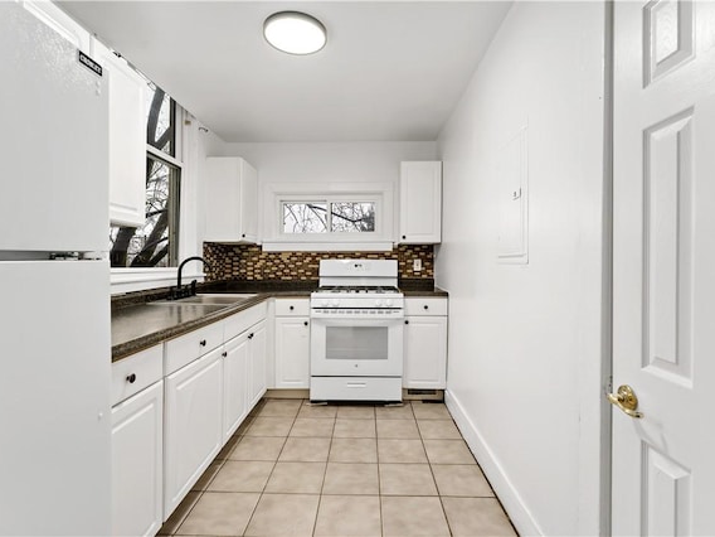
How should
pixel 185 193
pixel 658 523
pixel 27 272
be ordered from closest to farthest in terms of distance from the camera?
pixel 27 272 → pixel 658 523 → pixel 185 193

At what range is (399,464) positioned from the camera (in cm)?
234

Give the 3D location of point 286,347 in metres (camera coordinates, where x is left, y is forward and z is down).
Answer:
(0.64, 3.47, 0.71)

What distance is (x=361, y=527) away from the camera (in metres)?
1.77

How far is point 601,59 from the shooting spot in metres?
1.07

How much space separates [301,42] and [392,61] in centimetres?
60

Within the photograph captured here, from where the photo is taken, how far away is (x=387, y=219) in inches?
161

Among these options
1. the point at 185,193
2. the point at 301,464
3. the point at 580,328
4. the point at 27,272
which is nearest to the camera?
the point at 27,272

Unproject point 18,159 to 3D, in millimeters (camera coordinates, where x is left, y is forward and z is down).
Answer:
(622, 707, -200)

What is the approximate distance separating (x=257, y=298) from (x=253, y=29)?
1829 millimetres

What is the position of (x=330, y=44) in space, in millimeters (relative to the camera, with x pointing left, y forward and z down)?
(154, 2193, -1271)

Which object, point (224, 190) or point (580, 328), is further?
point (224, 190)

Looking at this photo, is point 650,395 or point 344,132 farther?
point 344,132

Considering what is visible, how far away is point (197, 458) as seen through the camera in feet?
6.44

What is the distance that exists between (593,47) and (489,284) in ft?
4.38

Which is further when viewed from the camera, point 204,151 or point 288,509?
point 204,151

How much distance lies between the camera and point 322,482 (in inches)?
84.2

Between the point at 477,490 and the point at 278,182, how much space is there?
10.8ft

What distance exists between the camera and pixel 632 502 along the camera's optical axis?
0.95m

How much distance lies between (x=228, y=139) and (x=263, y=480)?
3213 millimetres

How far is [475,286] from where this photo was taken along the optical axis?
2.53 metres

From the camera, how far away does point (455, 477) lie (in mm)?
2205

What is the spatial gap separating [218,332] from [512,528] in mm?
1812
